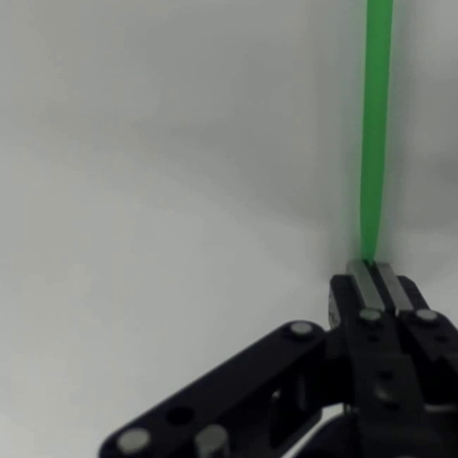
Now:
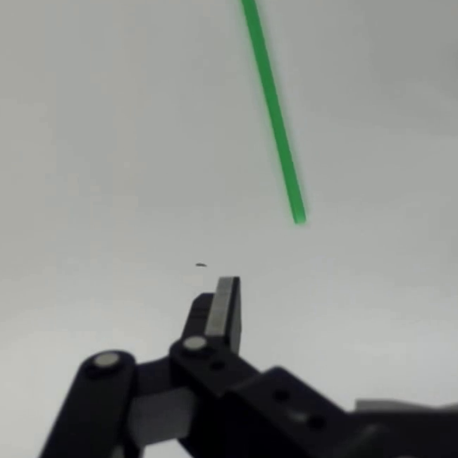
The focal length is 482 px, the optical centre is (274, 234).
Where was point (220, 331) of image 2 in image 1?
on the gripper
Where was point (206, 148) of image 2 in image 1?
[214, 325]
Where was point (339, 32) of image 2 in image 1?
out of view
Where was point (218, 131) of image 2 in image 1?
[244, 304]
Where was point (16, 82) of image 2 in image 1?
out of view
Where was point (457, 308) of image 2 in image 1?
out of view
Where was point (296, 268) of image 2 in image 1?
out of view
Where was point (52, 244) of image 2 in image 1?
out of view
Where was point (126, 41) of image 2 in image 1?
[140, 124]
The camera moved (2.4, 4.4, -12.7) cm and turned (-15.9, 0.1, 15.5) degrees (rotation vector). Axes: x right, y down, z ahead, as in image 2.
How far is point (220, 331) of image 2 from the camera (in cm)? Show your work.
Match in image 1: it moves with the camera, so can't triangulate
Depth ~ 12.0 cm
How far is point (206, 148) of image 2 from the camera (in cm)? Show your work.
Match in image 1: (214, 325)
Lens distortion: small
With the camera's turn undone = (214, 325) rotated by (15.9, -0.1, -15.5) degrees = (222, 204)
Disparity in y = 204 - 148 = 56 px
Pixels from centre = 204 - 234 = -30 px
Depth = (focal length * move down - pixels from centre * move ahead) / disparity = (482 * 4.4 - (-30) * (-12.7)) / 56 = (2120.8 - 381) / 56 = 1739.8 / 56 = 31.1 cm
